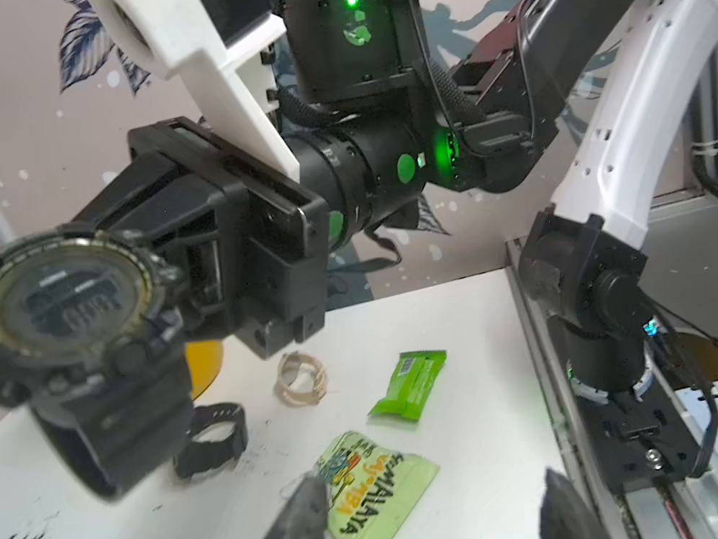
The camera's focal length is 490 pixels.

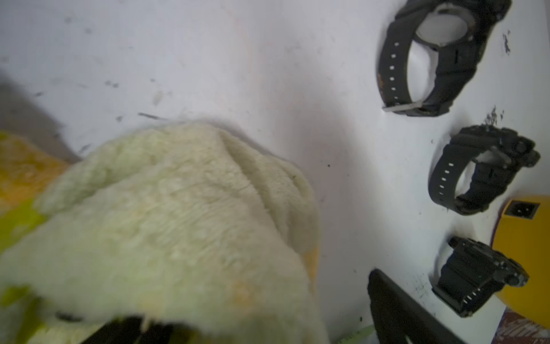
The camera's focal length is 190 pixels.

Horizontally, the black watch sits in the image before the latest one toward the left.
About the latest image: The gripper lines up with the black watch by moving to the right.
